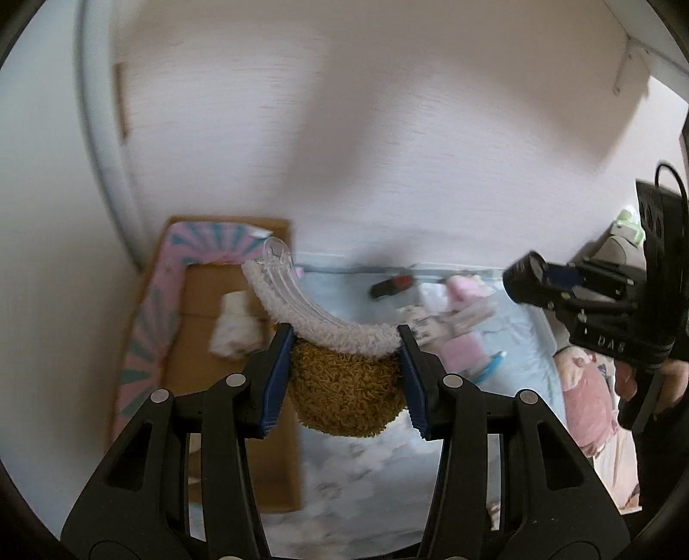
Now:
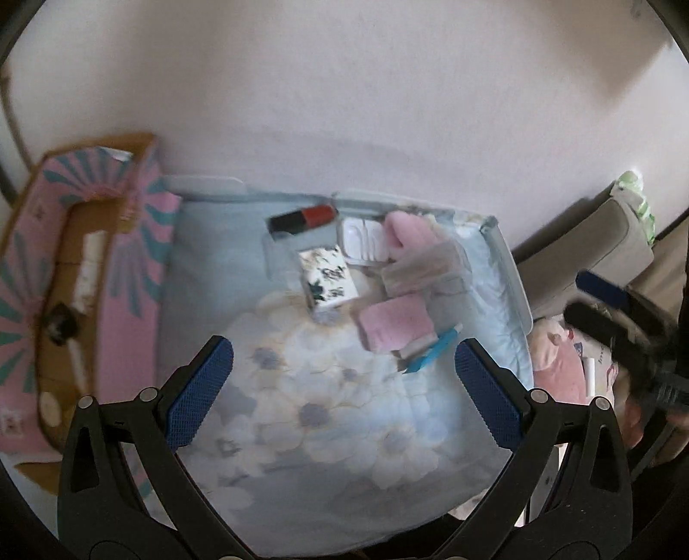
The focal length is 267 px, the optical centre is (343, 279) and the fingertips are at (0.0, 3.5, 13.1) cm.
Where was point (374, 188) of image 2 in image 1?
[437, 260]
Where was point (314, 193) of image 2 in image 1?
[398, 266]
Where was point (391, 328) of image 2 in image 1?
[461, 355]
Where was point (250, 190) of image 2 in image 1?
[355, 264]
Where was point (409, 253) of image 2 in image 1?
[466, 304]
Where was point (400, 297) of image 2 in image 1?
[462, 335]
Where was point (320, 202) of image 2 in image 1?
[402, 272]
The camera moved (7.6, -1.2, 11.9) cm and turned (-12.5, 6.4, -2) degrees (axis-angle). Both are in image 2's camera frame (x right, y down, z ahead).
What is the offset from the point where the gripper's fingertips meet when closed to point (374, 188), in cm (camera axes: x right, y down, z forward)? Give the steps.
In image 1: (437, 260)
Lens distortion: too large to triangulate
Depth ≈ 29.6 cm
Right of the camera ≈ 3.6 cm
Down from the camera ≈ -10.5 cm
Offset = (right, down, depth) - fingertips = (3.6, -10.5, 29.6) - (0.0, 3.5, 13.1) = (3.6, -14.0, 16.5) cm
Between the fingers? no
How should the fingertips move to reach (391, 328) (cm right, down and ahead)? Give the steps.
In image 1: (461, 355)
Lens distortion: too large to triangulate
Depth ≈ 24.8 cm
Right of the camera ≈ 4.6 cm
Down from the camera ≈ 4.7 cm
Offset = (right, down, depth) - fingertips = (4.6, 4.7, 24.8) - (0.0, 3.5, 13.1) = (4.6, 1.2, 11.7) cm
Between the fingers? no
